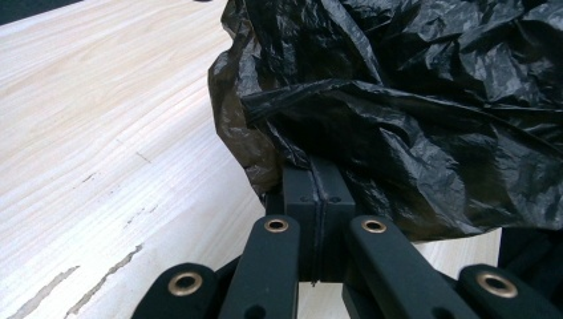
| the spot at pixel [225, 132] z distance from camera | 127mm |
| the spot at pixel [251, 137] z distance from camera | 115mm |
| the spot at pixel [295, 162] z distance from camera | 102mm |
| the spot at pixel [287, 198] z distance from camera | 83mm |
